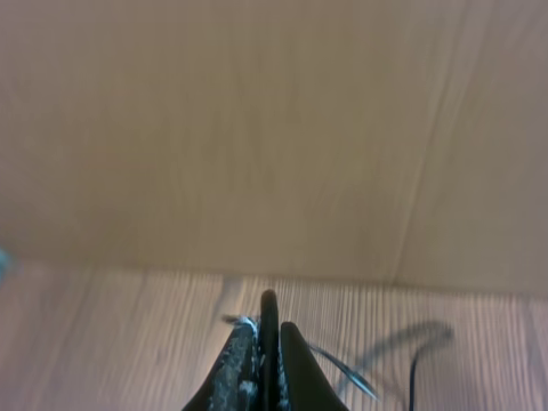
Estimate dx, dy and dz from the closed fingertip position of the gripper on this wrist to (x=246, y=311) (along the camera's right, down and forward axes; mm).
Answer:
(-38, 107, 403)

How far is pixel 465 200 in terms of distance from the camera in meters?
0.294

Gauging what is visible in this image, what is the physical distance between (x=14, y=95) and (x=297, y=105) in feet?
0.672

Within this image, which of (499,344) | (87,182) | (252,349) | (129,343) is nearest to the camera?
(252,349)

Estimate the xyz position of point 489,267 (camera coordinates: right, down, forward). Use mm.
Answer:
(223, 64, 379)

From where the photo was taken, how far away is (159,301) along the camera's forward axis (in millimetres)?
527

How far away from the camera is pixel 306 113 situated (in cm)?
24.2

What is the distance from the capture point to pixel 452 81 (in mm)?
208

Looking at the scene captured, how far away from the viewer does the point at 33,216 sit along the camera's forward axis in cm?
42.7

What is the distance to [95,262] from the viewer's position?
1.766ft

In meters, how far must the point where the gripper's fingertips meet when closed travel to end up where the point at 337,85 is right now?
0.170

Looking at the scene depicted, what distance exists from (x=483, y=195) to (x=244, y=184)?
0.625 feet

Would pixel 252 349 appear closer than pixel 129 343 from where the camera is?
Yes

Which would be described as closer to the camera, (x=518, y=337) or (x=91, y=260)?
(x=518, y=337)

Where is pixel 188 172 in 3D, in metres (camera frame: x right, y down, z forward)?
(-0.071, -0.027, 0.313)

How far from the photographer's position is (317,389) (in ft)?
0.197

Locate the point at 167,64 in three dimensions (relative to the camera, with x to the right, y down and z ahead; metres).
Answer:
(-0.065, -0.086, 0.226)

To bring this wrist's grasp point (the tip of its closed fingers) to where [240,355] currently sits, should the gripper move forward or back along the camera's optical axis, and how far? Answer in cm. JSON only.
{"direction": "back", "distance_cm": 2.3}

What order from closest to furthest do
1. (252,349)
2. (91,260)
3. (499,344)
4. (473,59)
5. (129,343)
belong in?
(252,349)
(473,59)
(499,344)
(129,343)
(91,260)

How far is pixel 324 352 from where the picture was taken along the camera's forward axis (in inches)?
17.65

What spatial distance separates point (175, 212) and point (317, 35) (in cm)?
23.4

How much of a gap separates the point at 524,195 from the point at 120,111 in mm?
307

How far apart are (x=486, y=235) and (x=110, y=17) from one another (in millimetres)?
338

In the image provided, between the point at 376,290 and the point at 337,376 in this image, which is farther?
the point at 376,290

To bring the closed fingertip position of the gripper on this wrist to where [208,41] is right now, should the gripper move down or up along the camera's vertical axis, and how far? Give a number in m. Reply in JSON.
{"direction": "up", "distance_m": 0.128}

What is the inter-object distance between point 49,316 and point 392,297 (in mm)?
489

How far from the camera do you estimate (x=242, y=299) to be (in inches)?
19.93
